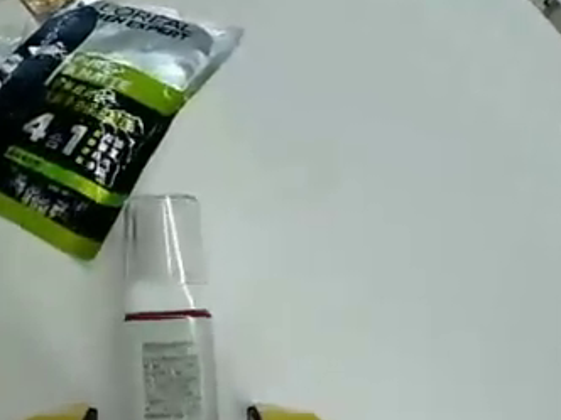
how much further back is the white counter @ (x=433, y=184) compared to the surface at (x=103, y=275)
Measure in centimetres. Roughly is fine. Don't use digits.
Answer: Six centimetres.
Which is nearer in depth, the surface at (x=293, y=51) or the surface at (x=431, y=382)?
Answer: The surface at (x=431, y=382).
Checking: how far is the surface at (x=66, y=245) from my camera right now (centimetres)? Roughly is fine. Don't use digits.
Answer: Twelve centimetres.
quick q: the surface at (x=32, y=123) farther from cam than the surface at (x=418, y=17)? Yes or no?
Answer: No.
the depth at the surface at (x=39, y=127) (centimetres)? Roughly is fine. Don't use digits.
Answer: Thirteen centimetres.
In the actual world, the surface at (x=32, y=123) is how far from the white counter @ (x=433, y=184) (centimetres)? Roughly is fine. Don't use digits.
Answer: Twenty-one centimetres.
